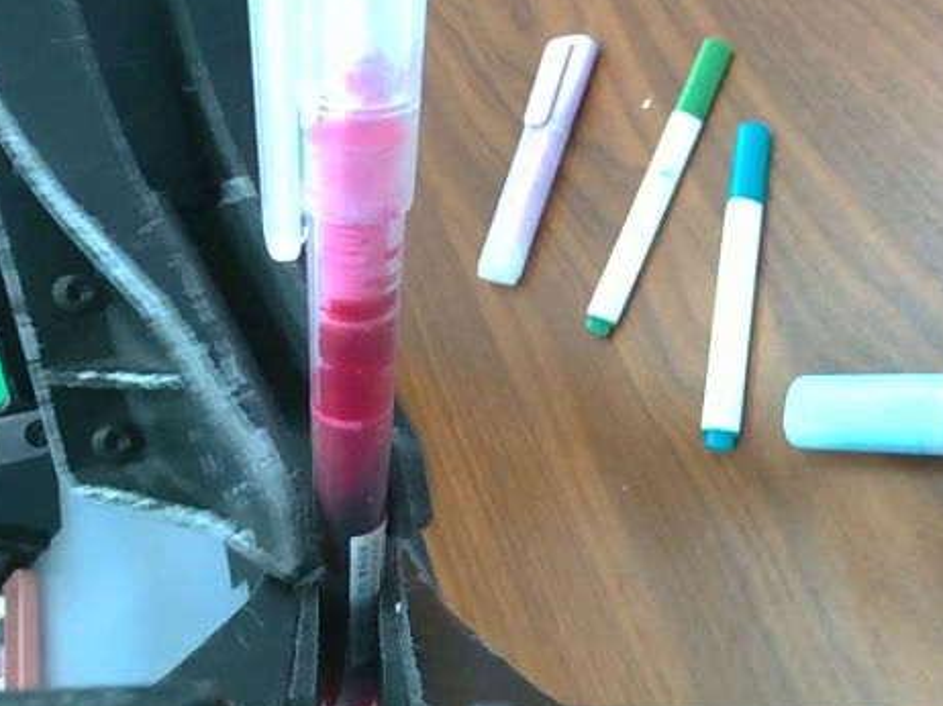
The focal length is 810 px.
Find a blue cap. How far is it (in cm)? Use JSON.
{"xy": [750, 168], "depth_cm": 29.3}
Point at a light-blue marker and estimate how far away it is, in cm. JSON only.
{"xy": [741, 229], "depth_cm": 29.2}
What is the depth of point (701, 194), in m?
0.317
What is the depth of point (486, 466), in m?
0.381
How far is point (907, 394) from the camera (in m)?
0.233
